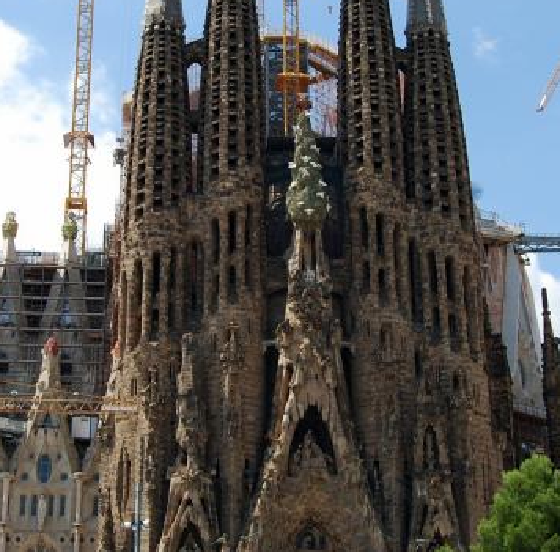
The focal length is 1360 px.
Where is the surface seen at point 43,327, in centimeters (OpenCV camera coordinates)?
(-1235, 271, 7077)

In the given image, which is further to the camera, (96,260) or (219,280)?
(96,260)

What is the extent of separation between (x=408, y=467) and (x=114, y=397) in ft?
40.2

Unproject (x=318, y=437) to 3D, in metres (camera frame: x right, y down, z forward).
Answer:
(1.46, 6.19, 52.40)

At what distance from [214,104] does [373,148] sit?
23.2ft

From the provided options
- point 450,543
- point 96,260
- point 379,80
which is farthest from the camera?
point 96,260

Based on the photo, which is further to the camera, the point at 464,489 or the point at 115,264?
the point at 115,264

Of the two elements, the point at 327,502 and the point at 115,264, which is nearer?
the point at 327,502

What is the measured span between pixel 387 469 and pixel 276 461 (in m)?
4.38

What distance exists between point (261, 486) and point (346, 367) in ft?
22.3

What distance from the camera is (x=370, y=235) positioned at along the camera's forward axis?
183ft

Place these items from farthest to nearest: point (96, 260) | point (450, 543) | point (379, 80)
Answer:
point (96, 260) → point (379, 80) → point (450, 543)

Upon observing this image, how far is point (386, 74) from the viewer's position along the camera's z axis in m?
58.9

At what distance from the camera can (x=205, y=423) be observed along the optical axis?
52471mm

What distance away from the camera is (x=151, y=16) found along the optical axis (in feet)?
200

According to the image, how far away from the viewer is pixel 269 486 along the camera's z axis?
1986 inches

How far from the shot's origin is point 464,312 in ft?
184

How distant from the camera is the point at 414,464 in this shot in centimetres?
5177

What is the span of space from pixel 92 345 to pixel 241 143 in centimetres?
1716

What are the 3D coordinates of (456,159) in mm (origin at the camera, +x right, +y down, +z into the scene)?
(7613, -5019, 59066)

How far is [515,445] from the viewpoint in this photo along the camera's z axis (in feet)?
202

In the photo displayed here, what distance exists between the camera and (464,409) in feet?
176

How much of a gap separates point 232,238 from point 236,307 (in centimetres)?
338
